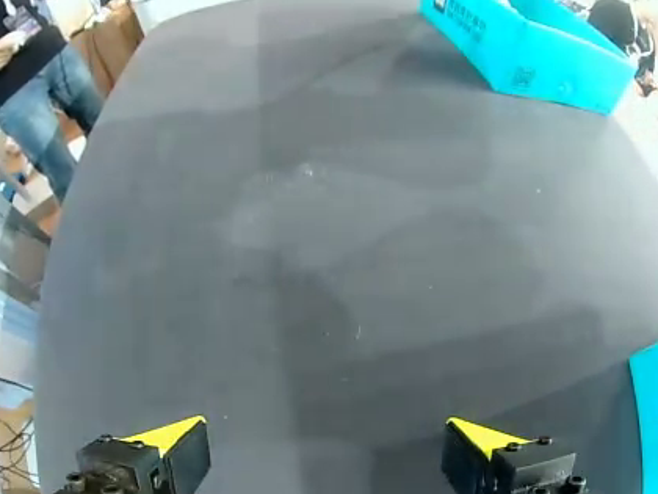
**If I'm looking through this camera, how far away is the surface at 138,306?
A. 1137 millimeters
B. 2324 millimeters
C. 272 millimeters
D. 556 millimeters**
C.

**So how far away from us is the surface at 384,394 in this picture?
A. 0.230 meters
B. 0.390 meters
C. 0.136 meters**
A.

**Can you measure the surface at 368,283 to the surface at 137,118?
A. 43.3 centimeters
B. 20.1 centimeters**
A.

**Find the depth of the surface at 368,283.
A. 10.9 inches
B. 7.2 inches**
A.

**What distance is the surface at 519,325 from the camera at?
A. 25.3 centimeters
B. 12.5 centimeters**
A.

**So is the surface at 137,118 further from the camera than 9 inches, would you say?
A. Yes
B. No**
A.

